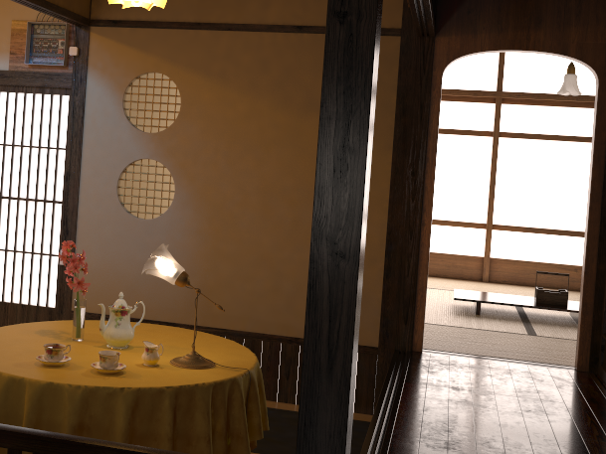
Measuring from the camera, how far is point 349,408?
6.24ft

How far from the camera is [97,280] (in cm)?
609

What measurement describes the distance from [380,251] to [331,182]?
393 centimetres

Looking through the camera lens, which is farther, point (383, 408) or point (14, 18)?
point (14, 18)

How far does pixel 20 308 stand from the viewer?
20.4 ft

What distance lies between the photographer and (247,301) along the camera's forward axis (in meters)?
5.92

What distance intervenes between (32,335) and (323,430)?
2546 mm

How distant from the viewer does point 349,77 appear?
1.84m

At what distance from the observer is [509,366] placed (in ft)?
18.3

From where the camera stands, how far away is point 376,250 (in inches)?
227

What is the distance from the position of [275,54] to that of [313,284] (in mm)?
4119

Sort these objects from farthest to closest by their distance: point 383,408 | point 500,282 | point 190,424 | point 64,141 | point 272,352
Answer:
1. point 500,282
2. point 64,141
3. point 272,352
4. point 383,408
5. point 190,424

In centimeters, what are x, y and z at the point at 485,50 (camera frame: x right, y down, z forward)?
(113, -111, 557)

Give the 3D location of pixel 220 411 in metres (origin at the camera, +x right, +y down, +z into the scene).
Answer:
(-0.33, 0.74, 3.57)

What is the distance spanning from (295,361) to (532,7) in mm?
2702

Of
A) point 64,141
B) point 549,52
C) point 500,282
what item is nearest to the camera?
point 549,52

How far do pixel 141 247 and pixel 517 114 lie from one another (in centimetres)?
914

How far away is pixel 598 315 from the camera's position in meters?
5.56

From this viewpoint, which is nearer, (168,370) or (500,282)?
(168,370)

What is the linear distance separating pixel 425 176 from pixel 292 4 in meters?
1.42

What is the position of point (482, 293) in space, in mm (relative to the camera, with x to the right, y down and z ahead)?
(1554, 575, 7938)

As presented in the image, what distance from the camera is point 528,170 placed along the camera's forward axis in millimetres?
13811
